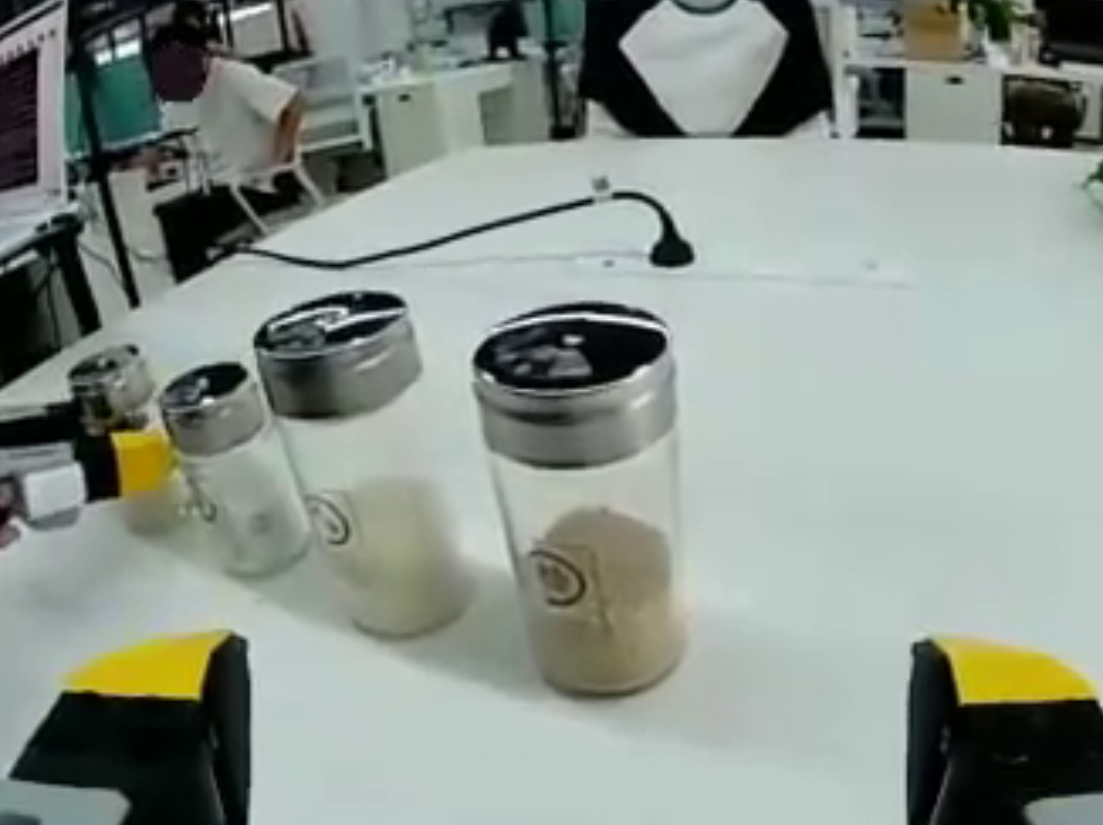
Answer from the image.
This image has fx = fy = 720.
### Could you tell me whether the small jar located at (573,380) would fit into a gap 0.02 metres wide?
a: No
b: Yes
a

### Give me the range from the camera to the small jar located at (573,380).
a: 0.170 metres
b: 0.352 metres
a

